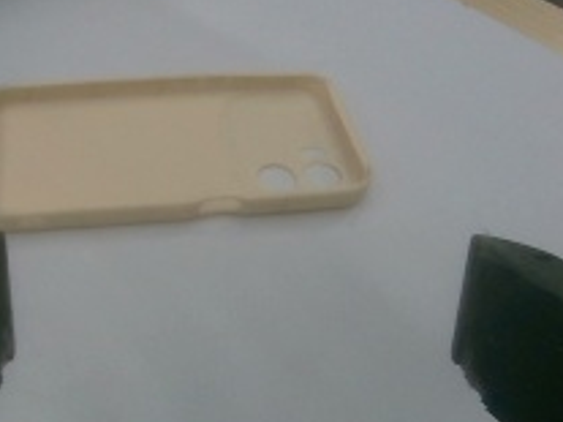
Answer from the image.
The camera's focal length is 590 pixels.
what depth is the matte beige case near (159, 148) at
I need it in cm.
approx. 26.4 centimeters
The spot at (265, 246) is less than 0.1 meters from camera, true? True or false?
false
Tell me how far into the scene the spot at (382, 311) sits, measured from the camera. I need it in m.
approx. 0.234 meters
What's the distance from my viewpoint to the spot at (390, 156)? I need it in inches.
approx. 11.4 inches
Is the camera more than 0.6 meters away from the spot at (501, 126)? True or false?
false
